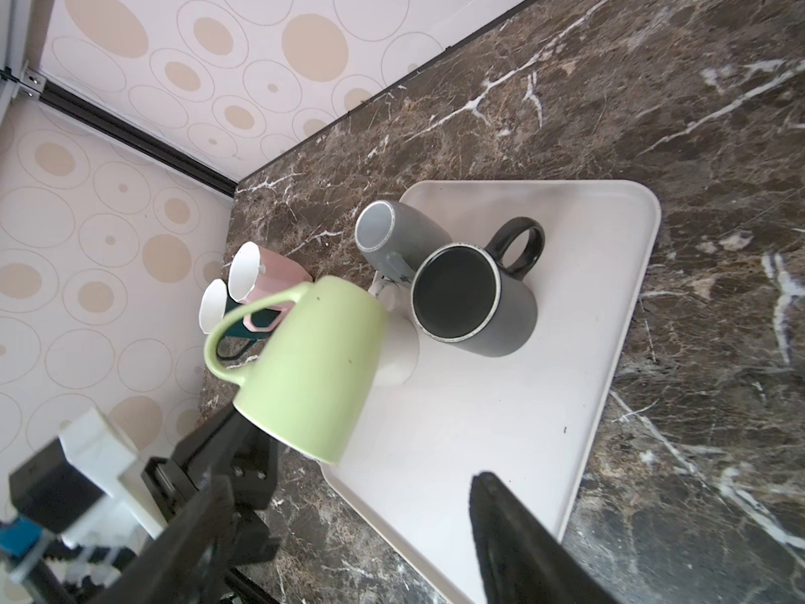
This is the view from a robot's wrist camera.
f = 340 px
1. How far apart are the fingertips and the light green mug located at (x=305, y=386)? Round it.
roughly 0.11 meters
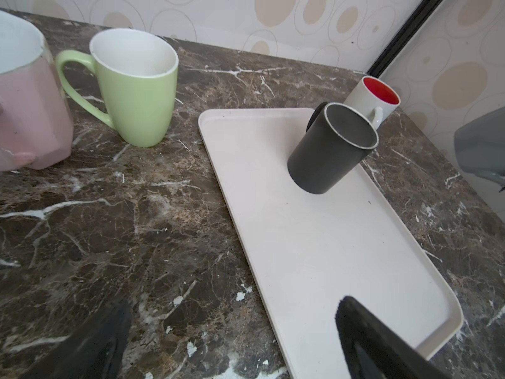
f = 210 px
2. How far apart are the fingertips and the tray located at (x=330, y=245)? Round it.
roughly 0.23 meters
